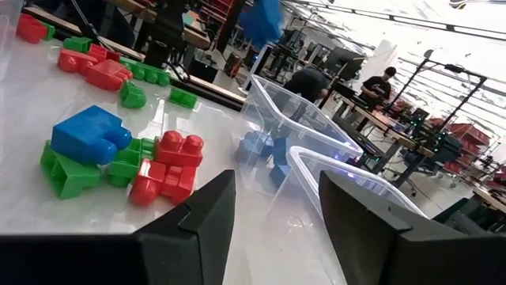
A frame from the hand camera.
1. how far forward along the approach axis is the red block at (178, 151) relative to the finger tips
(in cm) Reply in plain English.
Along the tool axis, the red block at (178, 151) sits beyond the tool tip by 23.5 cm.
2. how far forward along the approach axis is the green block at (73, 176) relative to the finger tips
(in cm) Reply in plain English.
Along the tool axis, the green block at (73, 176) sits beyond the tool tip by 13.4 cm.
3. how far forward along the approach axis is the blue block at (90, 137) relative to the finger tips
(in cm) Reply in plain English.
Along the tool axis, the blue block at (90, 137) sits beyond the tool tip by 16.0 cm.
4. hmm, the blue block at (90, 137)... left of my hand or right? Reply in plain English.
Compared with the jaws, the blue block at (90, 137) is off to the left.
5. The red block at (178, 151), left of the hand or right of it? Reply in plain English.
In this image, the red block at (178, 151) sits on the gripper's left.
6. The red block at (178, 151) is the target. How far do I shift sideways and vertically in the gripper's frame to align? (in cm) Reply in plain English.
The alignment correction needed for the red block at (178, 151) in the tool frame is 11.3 cm left and 8.2 cm down.
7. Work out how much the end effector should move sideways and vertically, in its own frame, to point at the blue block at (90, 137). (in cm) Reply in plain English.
Aligning the claw with the blue block at (90, 137) in the gripper's own frame takes 18.2 cm left and 3.4 cm down.
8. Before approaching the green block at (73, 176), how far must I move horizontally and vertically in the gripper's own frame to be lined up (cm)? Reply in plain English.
To center the green block at (73, 176) on the tool axis, the gripper moves 19.2 cm left and 6.8 cm down.
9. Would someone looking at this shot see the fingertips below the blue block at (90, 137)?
Yes.
